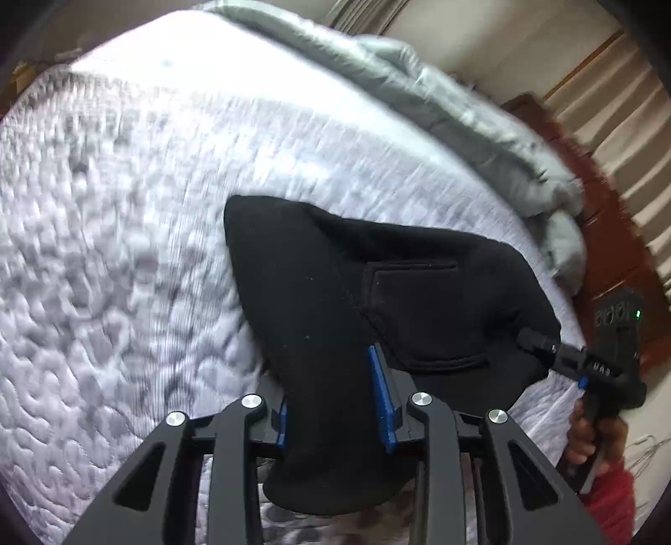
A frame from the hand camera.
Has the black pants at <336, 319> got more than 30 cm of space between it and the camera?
no

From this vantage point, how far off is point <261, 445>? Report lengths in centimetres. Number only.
6.4

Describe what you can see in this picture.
A folded black garment with a pocket lies on a quilted, silvery-grey bed cover between your gripper's jaws, while a second gripper held by a hand in a red sleeve reaches in from the right and a pale duvet lies bunched up behind.

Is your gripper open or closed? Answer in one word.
Open

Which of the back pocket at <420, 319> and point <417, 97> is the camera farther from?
point <417, 97>

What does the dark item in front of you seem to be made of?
It seems to be made of soft fabric.

